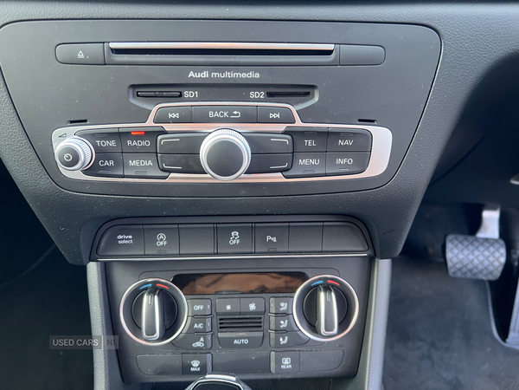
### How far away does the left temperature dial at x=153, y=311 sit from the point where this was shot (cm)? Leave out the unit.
40.3

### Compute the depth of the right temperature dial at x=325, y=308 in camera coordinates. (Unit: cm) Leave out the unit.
40.7

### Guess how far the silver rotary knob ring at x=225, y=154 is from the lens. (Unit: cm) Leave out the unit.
32.6

